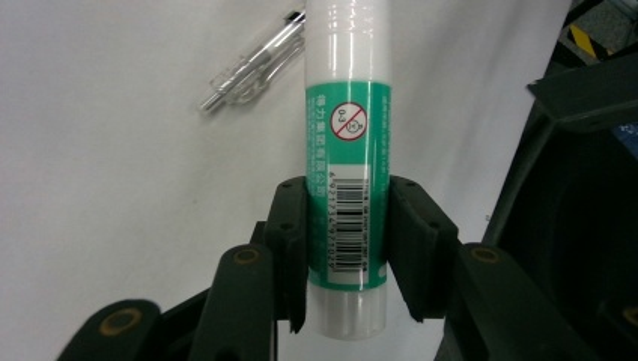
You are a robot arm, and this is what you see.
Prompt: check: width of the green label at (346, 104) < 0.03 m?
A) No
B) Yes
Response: B)

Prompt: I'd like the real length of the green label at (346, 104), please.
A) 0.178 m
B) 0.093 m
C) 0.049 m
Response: C)

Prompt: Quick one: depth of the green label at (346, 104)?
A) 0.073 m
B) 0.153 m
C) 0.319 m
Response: A)

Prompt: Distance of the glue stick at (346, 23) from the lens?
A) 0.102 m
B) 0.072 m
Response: B)

